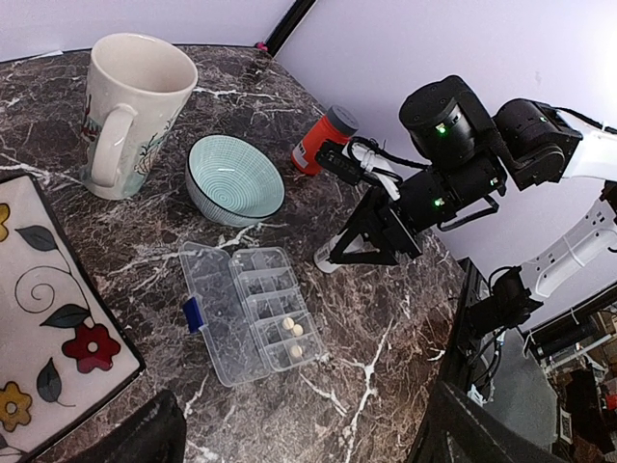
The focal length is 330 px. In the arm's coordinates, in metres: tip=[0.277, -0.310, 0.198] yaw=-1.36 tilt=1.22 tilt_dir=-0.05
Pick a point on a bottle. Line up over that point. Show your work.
Bottle: pixel (337, 125)
Where the gripper would land: (168, 436)
Gap right in the image ≈ 0.113 m
Gap up in the image ≈ 0.382 m
Image right, in the arm's axes = (cos(yaw), sin(yaw)) = (cos(-1.36), sin(-1.36)) = (0.209, -0.978)
Image up, in the arm's axes = (-sin(yaw), cos(yaw)) = (0.978, 0.209)
Move = gap right * image right + gap up * image up = 0.113 * (0.209, -0.978) + 0.382 * (0.978, 0.209) = (0.397, -0.031) m
Target = tip + move = (0.277, -0.310) + (0.397, -0.031) = (0.674, -0.341) m
Distance to move = sqrt(0.397^2 + (-0.031)^2) = 0.398 m
Lined up before moving (within 0.02 m)? 0.398 >= 0.02, so no
